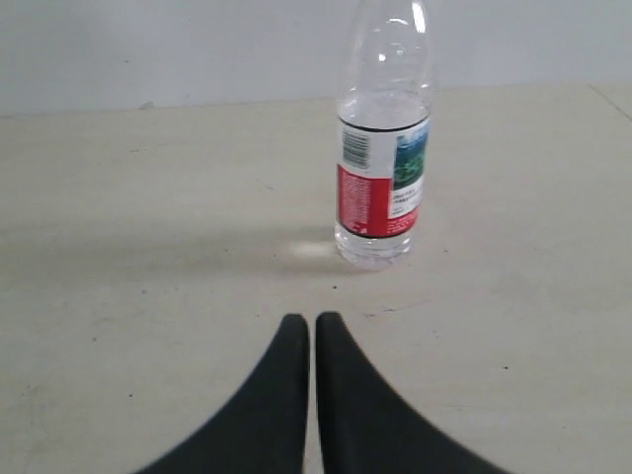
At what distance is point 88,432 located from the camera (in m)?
0.292

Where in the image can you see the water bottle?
(384, 168)

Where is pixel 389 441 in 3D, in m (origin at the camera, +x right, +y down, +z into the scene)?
(0.010, 0.030, 0.066)

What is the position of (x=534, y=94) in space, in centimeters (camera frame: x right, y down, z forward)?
(28.8, -16.0, 64.3)

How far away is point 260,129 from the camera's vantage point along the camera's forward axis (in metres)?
0.605

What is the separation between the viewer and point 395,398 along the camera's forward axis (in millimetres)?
80

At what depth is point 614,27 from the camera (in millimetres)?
615

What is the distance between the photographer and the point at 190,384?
31.4cm

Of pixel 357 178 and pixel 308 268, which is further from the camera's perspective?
pixel 308 268

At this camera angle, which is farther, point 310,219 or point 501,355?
point 310,219

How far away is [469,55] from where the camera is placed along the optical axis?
2.082 ft

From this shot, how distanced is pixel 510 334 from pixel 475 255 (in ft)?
0.267

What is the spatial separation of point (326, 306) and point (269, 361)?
274 mm

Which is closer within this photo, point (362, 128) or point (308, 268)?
point (362, 128)

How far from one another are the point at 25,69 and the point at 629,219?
0.704 meters

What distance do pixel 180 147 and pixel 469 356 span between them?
0.405 meters

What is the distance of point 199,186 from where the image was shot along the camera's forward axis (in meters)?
0.506

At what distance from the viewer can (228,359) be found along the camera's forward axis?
328mm
